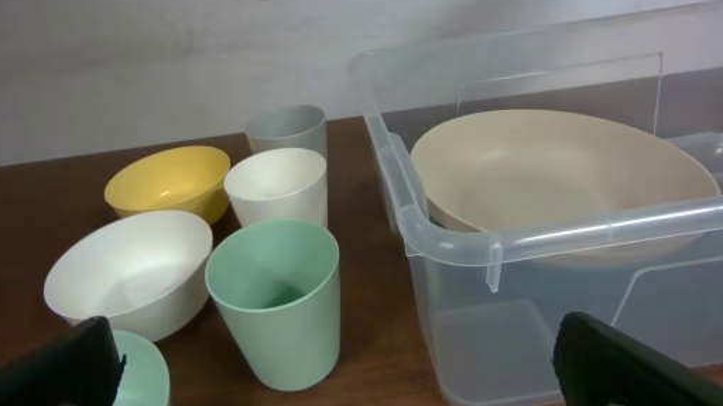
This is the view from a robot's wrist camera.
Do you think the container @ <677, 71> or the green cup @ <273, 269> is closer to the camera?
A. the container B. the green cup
B.

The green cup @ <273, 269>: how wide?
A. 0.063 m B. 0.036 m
A.

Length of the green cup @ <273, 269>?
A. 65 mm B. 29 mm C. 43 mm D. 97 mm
D.

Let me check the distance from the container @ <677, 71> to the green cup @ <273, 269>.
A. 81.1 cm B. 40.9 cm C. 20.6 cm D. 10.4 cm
B.

